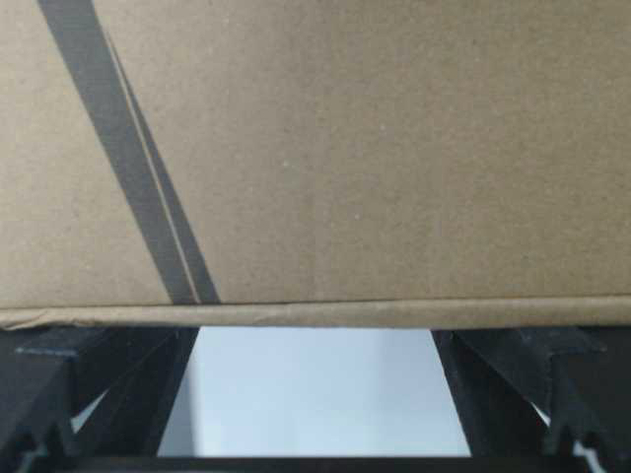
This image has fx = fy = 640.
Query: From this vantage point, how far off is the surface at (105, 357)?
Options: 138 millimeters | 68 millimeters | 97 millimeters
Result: 97 millimeters
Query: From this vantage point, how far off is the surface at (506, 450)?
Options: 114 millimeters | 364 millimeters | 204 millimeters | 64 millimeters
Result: 114 millimeters
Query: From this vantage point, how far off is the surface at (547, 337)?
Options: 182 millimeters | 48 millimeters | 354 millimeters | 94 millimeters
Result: 94 millimeters
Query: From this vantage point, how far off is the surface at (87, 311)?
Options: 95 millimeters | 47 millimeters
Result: 95 millimeters
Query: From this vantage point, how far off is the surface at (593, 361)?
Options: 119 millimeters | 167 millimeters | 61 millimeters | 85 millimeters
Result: 85 millimeters
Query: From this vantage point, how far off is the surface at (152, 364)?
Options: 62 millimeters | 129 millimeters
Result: 129 millimeters
